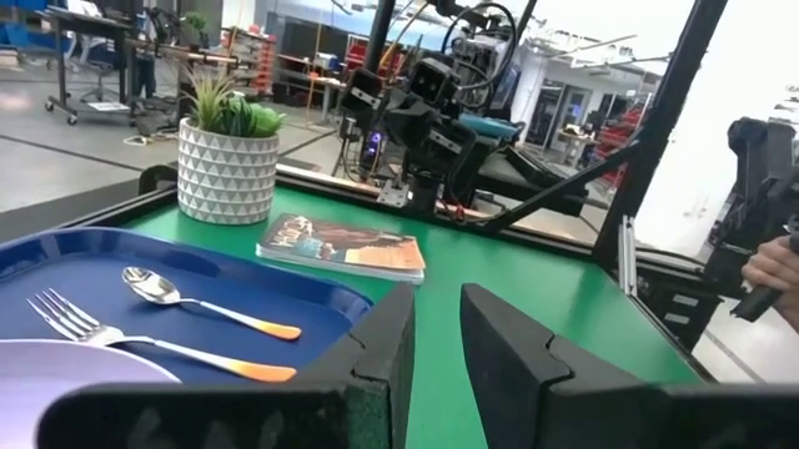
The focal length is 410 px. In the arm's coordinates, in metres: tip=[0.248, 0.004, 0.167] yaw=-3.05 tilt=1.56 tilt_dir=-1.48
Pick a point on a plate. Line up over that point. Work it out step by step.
Plate: at (48, 367)
Spot straight below the gripper: below the picture
Error right in the picture: about -0.239 m
Error up in the picture: about 0.150 m
Picture right, in the arm's axes = (cos(yaw), sin(yaw)) = (cos(-3.05), sin(-3.05)) = (-0.996, -0.091)
Picture up, in the arm's axes = (-sin(yaw), cos(yaw)) = (0.091, -0.996)
Move = error right * picture right + error up * picture up = -0.239 * (-0.996, -0.091) + 0.150 * (0.091, -0.996) = (0.252, -0.128) m
New position = tip + move = (0.248, 0.004) + (0.252, -0.128) = (0.500, -0.124) m
Distance to move = sqrt(0.252^2 + (-0.128)^2) = 0.283 m
Lined up before moving (within 0.02 m)? 0.283 >= 0.02, so no
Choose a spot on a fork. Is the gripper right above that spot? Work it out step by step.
Fork: at (73, 323)
Spot straight below the gripper: below the picture
Error right in the picture: about -0.290 m
Error up in the picture: about 0.239 m
Picture right, in the arm's axes = (cos(yaw), sin(yaw)) = (cos(-3.05), sin(-3.05)) = (-0.996, -0.091)
Picture up, in the arm's axes = (-sin(yaw), cos(yaw)) = (0.091, -0.996)
Move = error right * picture right + error up * picture up = -0.290 * (-0.996, -0.091) + 0.239 * (0.091, -0.996) = (0.311, -0.212) m
New position = tip + move = (0.248, 0.004) + (0.311, -0.212) = (0.559, -0.208) m
Distance to move = sqrt(0.311^2 + (-0.212)^2) = 0.376 m
Lined up (within 0.02 m)? 0.376 >= 0.02, so no
